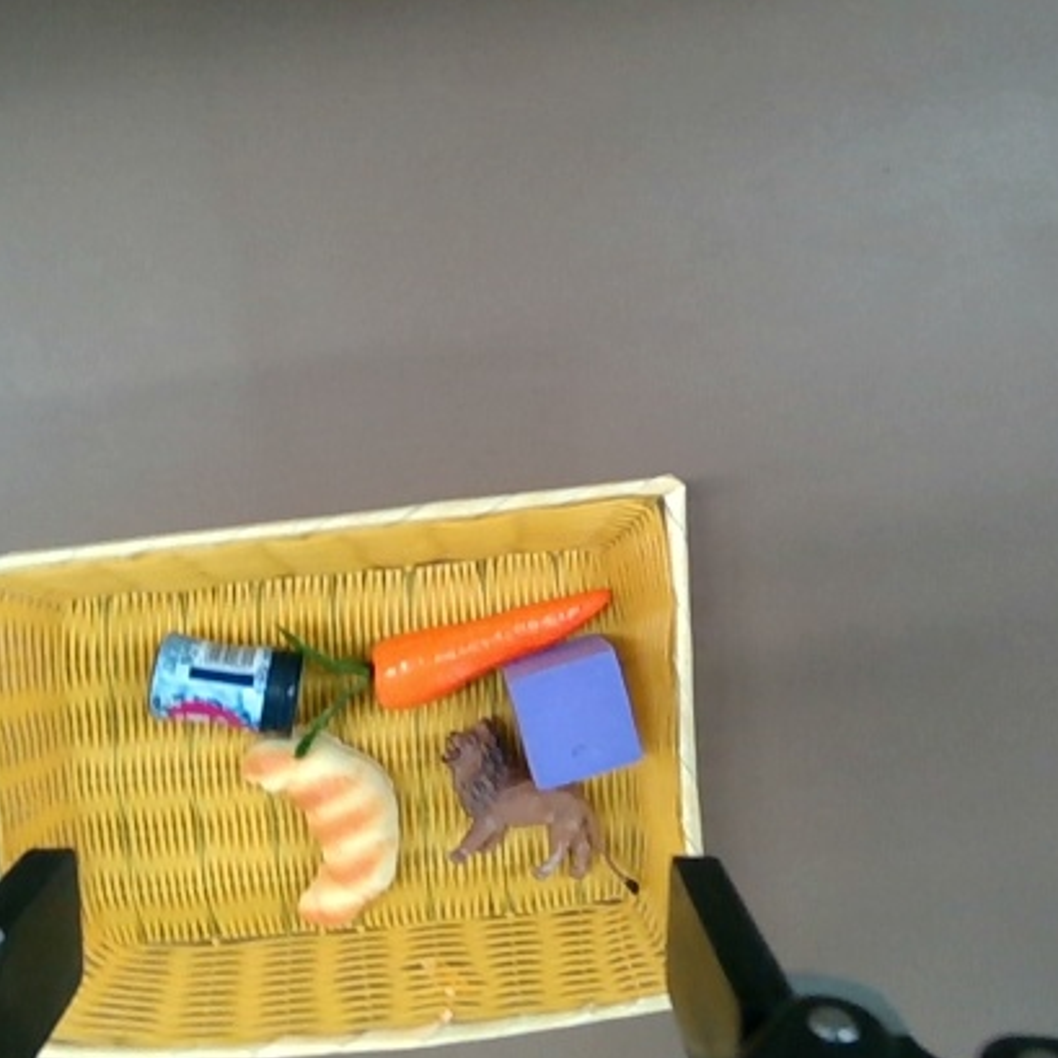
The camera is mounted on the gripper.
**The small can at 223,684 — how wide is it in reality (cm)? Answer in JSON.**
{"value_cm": 4.2}

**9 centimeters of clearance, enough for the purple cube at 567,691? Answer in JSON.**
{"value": true}

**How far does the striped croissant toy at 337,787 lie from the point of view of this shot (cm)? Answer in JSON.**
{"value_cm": 55.5}

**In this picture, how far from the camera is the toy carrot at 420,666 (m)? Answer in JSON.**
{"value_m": 0.550}

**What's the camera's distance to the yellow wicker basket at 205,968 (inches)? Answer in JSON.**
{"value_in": 23.2}

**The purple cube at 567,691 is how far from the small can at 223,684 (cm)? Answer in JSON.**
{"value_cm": 18.4}

